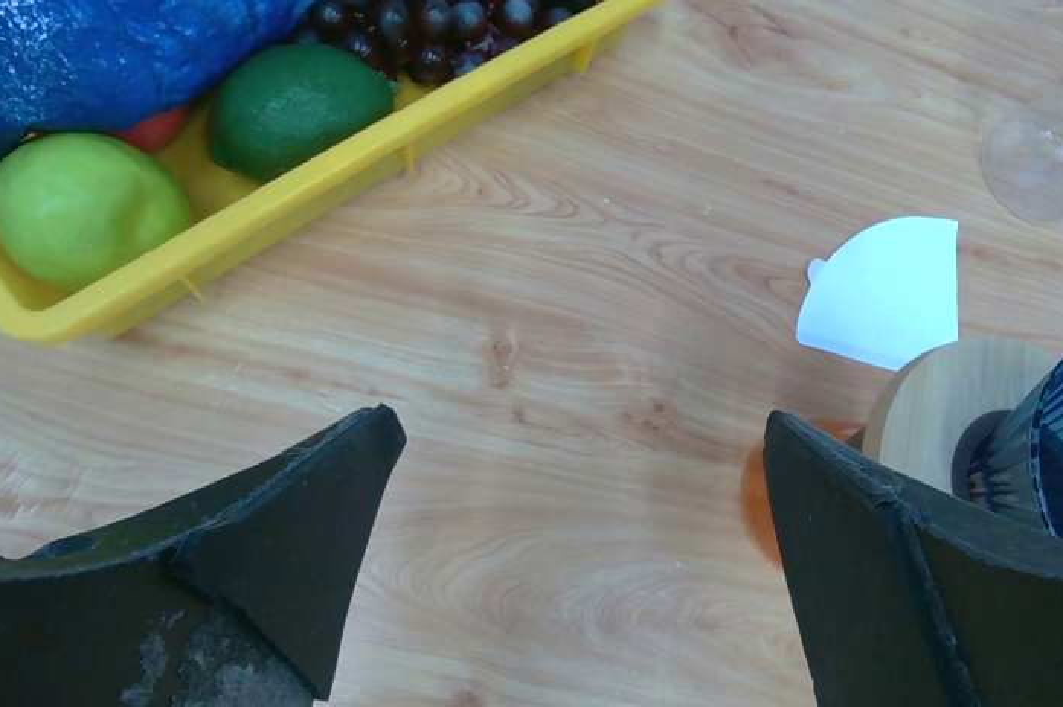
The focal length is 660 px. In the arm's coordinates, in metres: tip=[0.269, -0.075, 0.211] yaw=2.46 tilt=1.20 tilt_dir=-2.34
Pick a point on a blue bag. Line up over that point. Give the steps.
Blue bag: at (70, 52)
Where the gripper would land: (487, 494)
Error right in the image ≈ -0.177 m
Error up in the image ≈ 0.154 m
Image right, in the arm's axes = (cos(yaw), sin(yaw)) = (cos(2.46), sin(2.46)) = (-0.777, 0.630)
Image up, in the arm's axes = (-sin(yaw), cos(yaw)) = (-0.630, -0.777)
Move = error right * image right + error up * image up = -0.177 * (-0.777, 0.630) + 0.154 * (-0.630, -0.777) = (0.041, -0.231) m
Goal = tip + move = (0.269, -0.075) + (0.041, -0.231) = (0.310, -0.306) m
Length of the move = sqrt(0.041^2 + (-0.231)^2) = 0.235 m
Lined up to begin with (within 0.02 m)? 0.235 >= 0.02, so no
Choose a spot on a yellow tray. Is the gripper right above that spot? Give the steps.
Yellow tray: at (246, 212)
Where the gripper would land: (487, 494)
Error right in the image ≈ -0.114 m
Error up in the image ≈ 0.109 m
Image right, in the arm's axes = (cos(yaw), sin(yaw)) = (cos(2.46), sin(2.46)) = (-0.777, 0.630)
Image up, in the arm's axes = (-sin(yaw), cos(yaw)) = (-0.630, -0.777)
Move = error right * image right + error up * image up = -0.114 * (-0.777, 0.630) + 0.109 * (-0.630, -0.777) = (0.020, -0.157) m
Goal = tip + move = (0.269, -0.075) + (0.020, -0.157) = (0.289, -0.232) m
Length of the move = sqrt(0.020^2 + (-0.157)^2) = 0.158 m
Lined up (within 0.02 m)? 0.158 >= 0.02, so no
